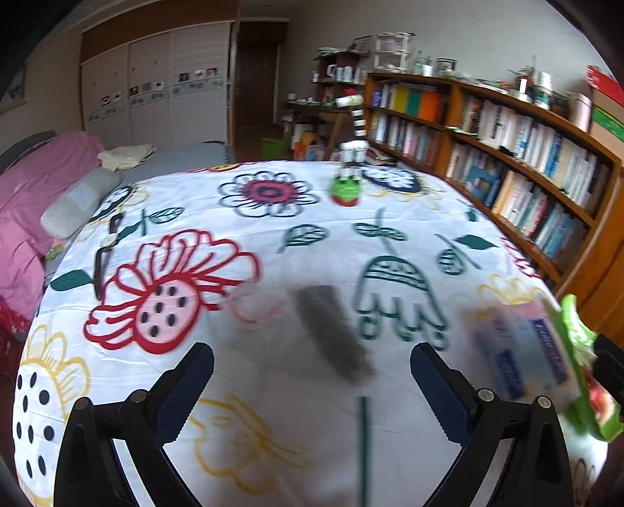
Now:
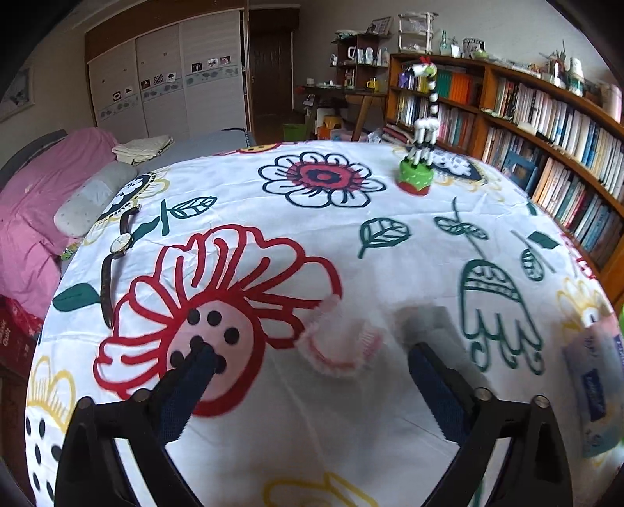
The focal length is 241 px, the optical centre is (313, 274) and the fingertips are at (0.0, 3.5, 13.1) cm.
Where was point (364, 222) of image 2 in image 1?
[290, 228]
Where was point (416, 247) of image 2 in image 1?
[329, 246]
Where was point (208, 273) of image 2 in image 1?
[172, 262]
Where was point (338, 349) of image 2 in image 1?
[250, 311]
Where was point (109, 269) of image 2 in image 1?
[100, 259]
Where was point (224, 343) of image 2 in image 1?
[176, 306]
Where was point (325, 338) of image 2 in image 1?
[242, 305]
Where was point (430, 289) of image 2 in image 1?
[333, 276]
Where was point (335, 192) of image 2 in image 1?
[275, 205]
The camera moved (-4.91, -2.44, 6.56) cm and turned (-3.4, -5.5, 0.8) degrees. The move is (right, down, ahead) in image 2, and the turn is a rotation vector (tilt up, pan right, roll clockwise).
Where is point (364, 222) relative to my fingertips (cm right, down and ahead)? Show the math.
Same point in image 1: (290, 228)
Lens distortion: small
Corrected for the turn = (290, 228) rotated by (3.4, 5.5, -0.8) degrees = (312, 213)
Shift in x = 312 - 364 = -52 px
Pixels from centre = 312 - 313 = -1 px
Depth = (focal length * move right - pixels from centre * move ahead) / shift = (241 * (-4.91) - (-1) * 6.56) / (-52) = (-1183.31 - (-6.56)) / (-52) = -1176.75 / (-52) = 22.6 cm
Right of the camera: about 4.9 cm
Down from the camera: about -5.0 cm
Offset = (right, down, depth) - fingertips = (4.9, -5.0, 22.6) - (0.0, 3.5, 13.1) = (4.9, -8.5, 9.5) cm
Between the fingers? no
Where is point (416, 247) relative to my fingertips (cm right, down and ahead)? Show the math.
Same point in image 1: (329, 246)
Lens distortion: too large to triangulate
Estimated depth: about 20.0 cm
Right of the camera: about 9.1 cm
Down from the camera: about -2.4 cm
Offset = (right, down, depth) - fingertips = (9.1, -2.4, 20.0) - (0.0, 3.5, 13.1) = (9.1, -5.9, 6.9) cm
Between the fingers? no
